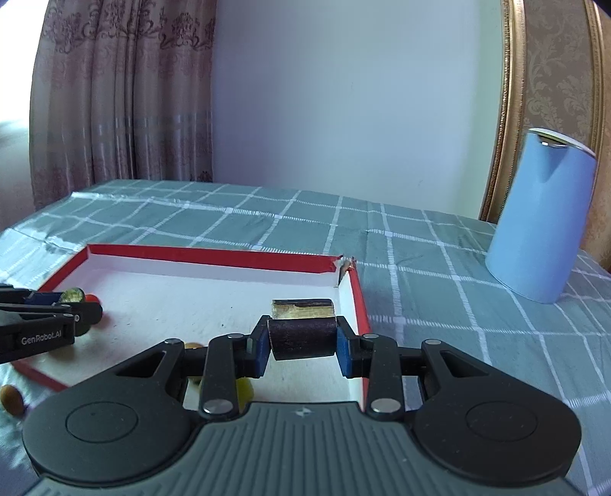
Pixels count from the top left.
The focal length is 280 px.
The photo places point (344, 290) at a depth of 28 cm.
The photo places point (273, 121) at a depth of 113 cm.
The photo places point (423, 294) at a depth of 31 cm.
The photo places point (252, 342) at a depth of 10 cm.
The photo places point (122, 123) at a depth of 84 cm.
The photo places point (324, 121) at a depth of 103 cm.
